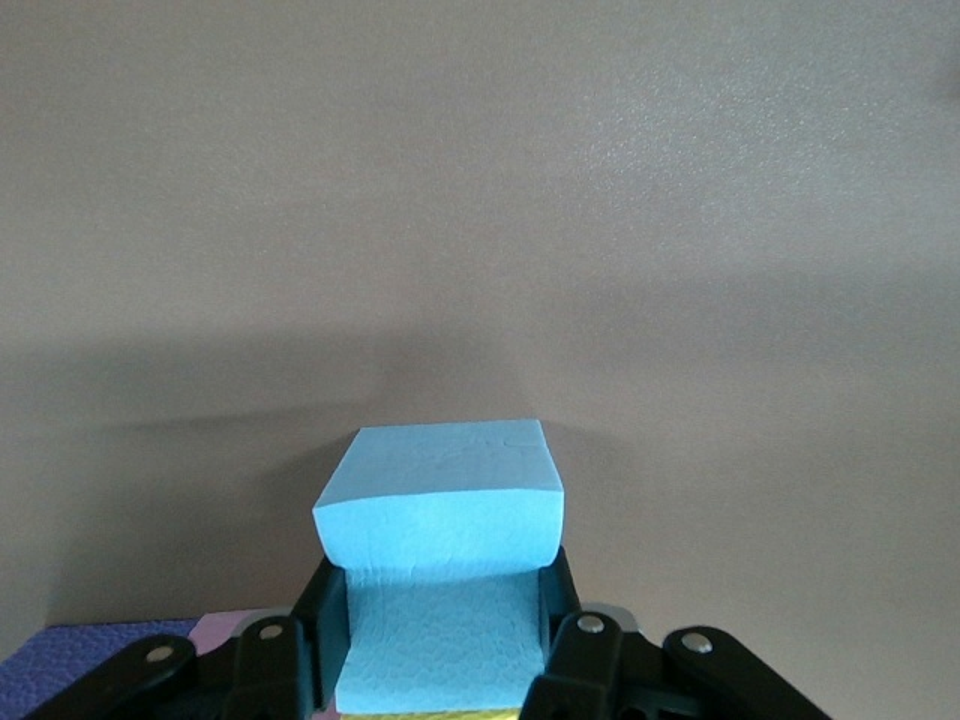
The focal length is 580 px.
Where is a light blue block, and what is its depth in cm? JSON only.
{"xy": [438, 516], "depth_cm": 13.4}
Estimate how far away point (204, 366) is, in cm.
18.7
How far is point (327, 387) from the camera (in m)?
0.187
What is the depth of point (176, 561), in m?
0.203
